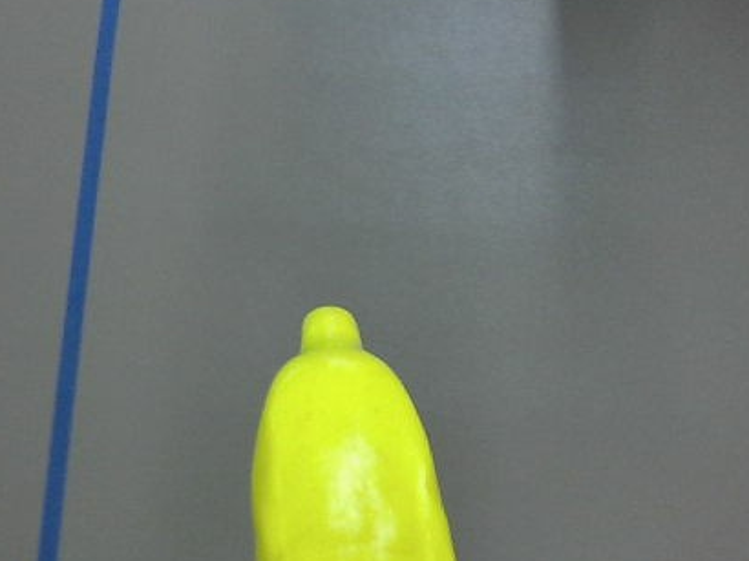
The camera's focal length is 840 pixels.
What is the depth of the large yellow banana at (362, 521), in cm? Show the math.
Actual size ≈ 3.2 cm
Edges: (255, 529), (445, 516)
Apparent size = √((445 − 255)² + (529 − 516)²) = 190 px
Depth = focal length × actual size / apparent size = 840 × 3.2 / 190 = 14.1 cm
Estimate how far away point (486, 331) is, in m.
0.395
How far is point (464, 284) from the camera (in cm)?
40.1
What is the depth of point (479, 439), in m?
0.385
